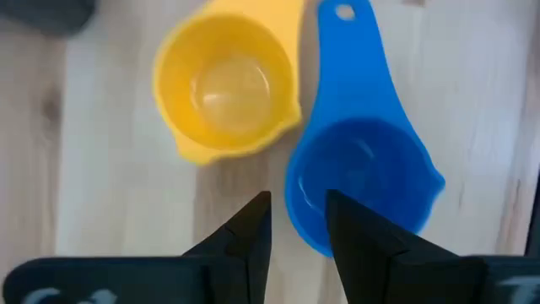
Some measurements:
- In the wrist-mounted camera's picture, how far above or below the tool's aim does the yellow plastic measuring cup at (225, 73) appear (cm)? Digits only. Count down as positive.
= -4.5
- How far is it, along the gripper's heading, from the fingertips to the light blue cup at (360, 155) (cm)? Digits only.
= 5.2
- How far to the side of the end effector does the yellow plastic measuring cup at (225, 73) lie (cm)? Digits only. Use signs: + is right.
= -3.8
- Does the light blue cup at (360, 155) appear on the left or right relative to the tool tip?
= right
